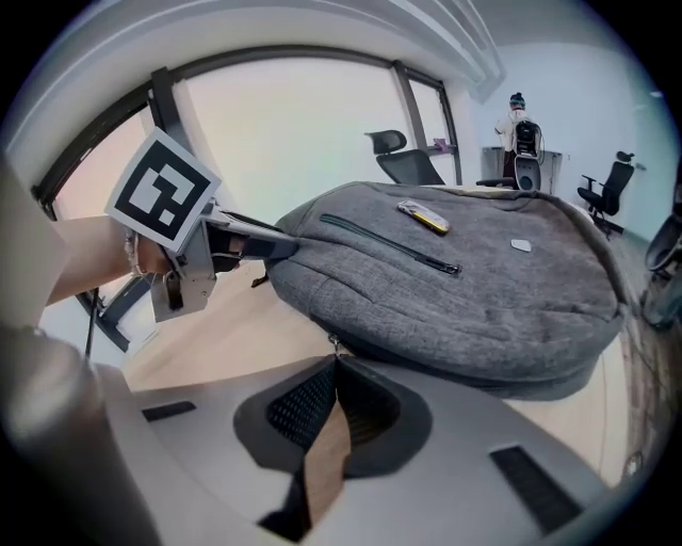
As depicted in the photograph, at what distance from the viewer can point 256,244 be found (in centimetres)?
15.0

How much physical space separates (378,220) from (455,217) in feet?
0.382

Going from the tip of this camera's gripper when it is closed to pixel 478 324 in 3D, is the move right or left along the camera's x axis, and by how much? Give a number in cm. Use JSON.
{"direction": "right", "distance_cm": 9.7}

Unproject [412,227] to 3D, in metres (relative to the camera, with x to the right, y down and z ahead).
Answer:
(0.082, -0.056, 0.169)

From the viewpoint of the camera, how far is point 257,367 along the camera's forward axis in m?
0.149

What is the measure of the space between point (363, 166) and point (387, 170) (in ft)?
0.833

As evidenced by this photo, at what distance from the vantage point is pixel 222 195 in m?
0.610

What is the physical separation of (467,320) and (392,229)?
0.117 meters

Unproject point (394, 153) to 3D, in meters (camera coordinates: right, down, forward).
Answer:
(0.340, -0.777, 0.830)

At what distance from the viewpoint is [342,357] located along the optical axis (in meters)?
0.102

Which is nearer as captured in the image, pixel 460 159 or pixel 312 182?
pixel 312 182

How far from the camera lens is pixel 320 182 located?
831mm

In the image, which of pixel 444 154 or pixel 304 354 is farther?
pixel 444 154

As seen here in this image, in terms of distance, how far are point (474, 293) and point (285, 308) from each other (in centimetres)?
21.4

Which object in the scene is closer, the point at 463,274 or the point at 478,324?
the point at 478,324

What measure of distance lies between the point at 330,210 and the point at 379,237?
84 millimetres

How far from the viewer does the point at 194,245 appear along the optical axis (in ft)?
0.319

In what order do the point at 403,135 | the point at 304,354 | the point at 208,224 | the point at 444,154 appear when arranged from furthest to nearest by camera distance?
the point at 444,154, the point at 403,135, the point at 304,354, the point at 208,224

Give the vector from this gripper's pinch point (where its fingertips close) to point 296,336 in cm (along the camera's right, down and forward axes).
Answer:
(-4.1, 1.2, 6.3)

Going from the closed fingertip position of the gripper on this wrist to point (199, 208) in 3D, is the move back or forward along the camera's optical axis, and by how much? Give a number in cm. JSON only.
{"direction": "back", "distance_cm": 2.3}

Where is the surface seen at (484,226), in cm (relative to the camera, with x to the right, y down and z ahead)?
(17.6, -6.2, 15.4)

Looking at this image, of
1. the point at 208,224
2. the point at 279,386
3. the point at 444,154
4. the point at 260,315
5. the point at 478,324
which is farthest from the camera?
the point at 444,154

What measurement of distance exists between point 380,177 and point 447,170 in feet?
3.981

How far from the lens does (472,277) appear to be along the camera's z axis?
0.372 feet

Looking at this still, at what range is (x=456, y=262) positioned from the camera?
131 millimetres

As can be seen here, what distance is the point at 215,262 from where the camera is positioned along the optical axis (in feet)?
0.444

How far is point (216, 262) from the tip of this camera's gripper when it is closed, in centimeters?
13.7
